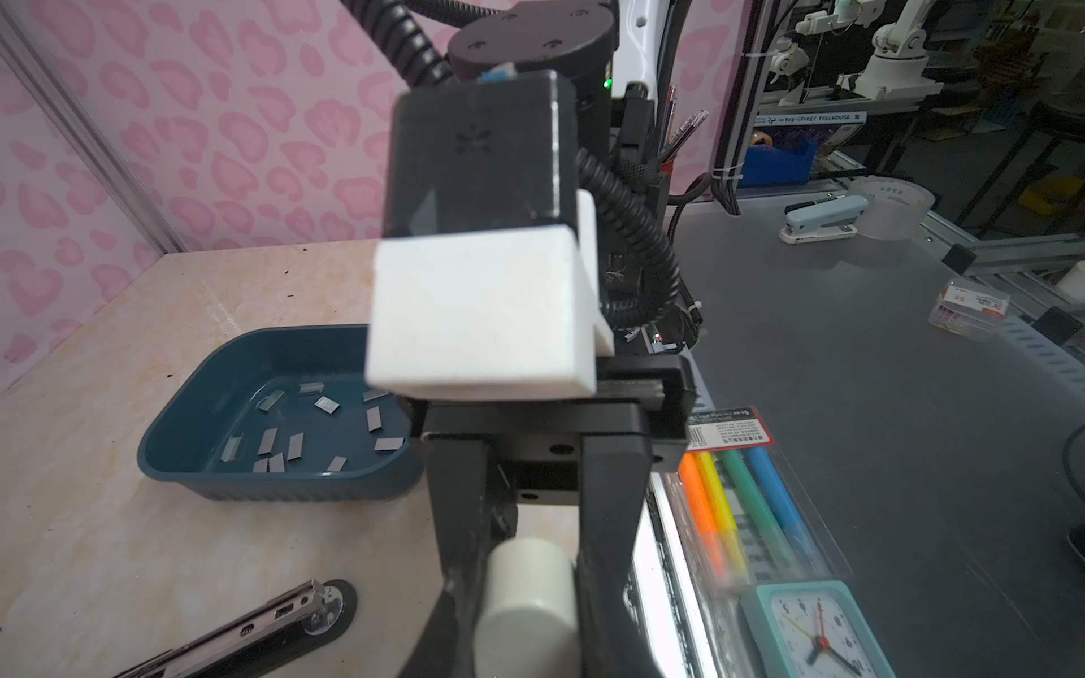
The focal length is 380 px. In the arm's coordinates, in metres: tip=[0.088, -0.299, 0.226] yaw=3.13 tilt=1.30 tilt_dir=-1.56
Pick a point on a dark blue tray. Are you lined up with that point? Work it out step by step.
Dark blue tray: pixel (273, 359)
Where the gripper would land if lowered vertically: (525, 557)
Gap right in the picture ≈ -0.299 m
Gap up in the picture ≈ 0.269 m
Picture right, in the arm's axes = (cos(yaw), sin(yaw)) = (cos(3.13), sin(3.13)) = (-1.000, 0.012)
Picture up, in the arm's axes = (-sin(yaw), cos(yaw)) = (-0.012, -1.000)
Move = gap right × picture right + gap up × picture up = -0.299 × (-1.000, 0.012) + 0.269 × (-0.012, -1.000) = (0.296, -0.273) m
New position = tip + move = (0.088, -0.299) + (0.296, -0.273) = (0.384, -0.572) m
Length of the move = √(0.296² + (-0.273)²) = 0.403 m
Lined up (within 0.02 m)? 0.403 ≥ 0.02, so no
